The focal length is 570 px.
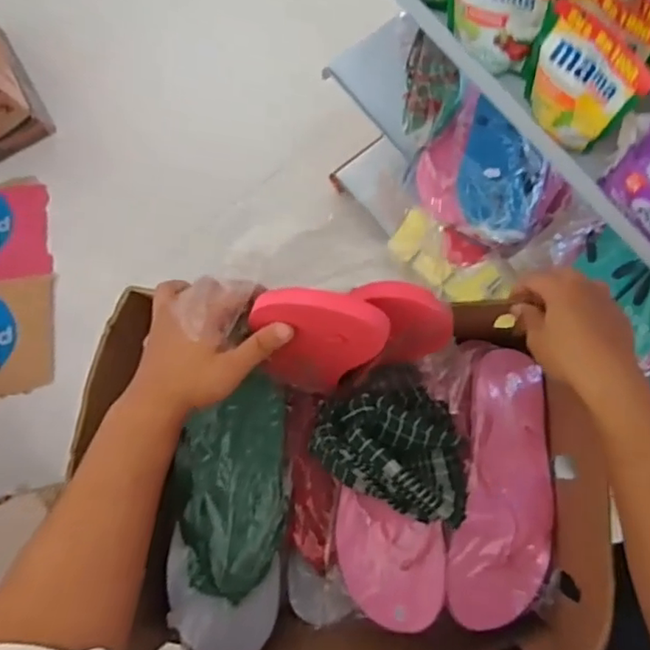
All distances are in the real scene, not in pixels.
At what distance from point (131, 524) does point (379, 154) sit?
38.89 inches

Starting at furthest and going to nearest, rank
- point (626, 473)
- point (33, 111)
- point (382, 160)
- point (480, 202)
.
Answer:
point (33, 111), point (382, 160), point (480, 202), point (626, 473)

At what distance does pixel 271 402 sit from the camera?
2.027ft

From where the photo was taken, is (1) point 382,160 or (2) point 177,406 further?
(1) point 382,160

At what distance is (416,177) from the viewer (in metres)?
0.811

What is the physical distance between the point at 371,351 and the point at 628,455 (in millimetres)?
195

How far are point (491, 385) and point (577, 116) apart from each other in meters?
0.286

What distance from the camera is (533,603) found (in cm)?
52.1

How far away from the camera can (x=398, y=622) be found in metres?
0.524

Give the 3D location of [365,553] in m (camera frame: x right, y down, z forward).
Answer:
(0.043, 0.201, 0.538)

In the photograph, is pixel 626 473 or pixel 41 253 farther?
pixel 41 253

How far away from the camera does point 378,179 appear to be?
1255 mm

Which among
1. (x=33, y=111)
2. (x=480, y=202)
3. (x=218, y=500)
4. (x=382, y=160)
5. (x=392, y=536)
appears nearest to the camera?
(x=392, y=536)

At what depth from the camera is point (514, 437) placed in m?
0.566

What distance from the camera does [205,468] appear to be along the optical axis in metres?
0.600

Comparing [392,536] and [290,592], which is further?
[290,592]

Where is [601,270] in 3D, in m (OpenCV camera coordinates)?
(0.342, -0.067, 0.643)

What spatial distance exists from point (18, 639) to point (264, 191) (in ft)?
4.311

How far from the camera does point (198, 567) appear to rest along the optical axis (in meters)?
0.574

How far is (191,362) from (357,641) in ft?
1.110

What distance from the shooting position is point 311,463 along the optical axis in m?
0.631

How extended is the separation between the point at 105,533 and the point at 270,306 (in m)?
0.176

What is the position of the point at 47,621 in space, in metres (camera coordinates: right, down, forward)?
(-0.151, 0.165, 0.384)
